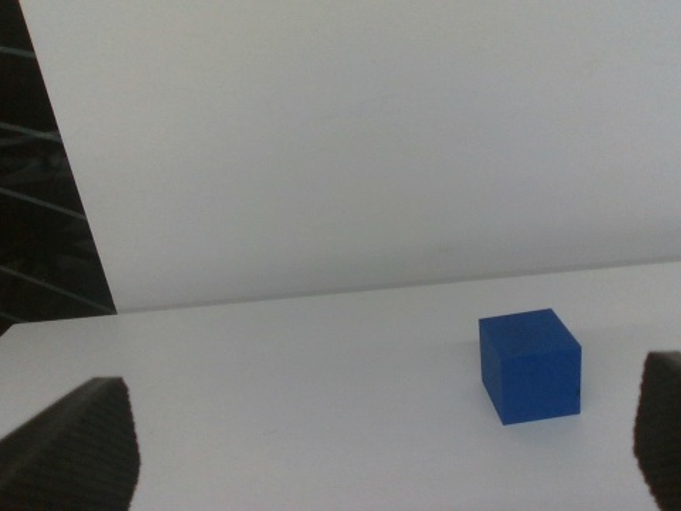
Query: closer one? point (271, 352) / point (114, 198)
Result: point (271, 352)
Query: Point (441, 131) — depth?
Result: approx. 0.568 metres
Query: Of the two, point (552, 484) and point (318, 108), which is closest to the camera?
Result: point (552, 484)
Query: Distance of point (278, 118) from the lens?
Result: approx. 0.567 metres
Query: How far from point (271, 352) is point (318, 108)?
Result: approx. 0.215 metres
